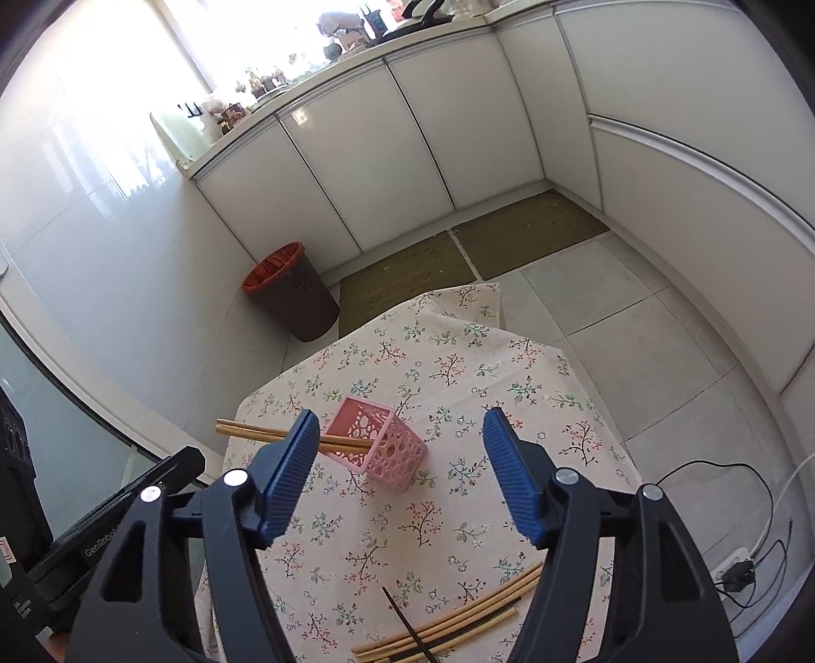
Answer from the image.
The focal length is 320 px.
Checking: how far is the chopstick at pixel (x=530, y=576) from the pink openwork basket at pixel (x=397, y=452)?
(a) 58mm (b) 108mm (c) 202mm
c

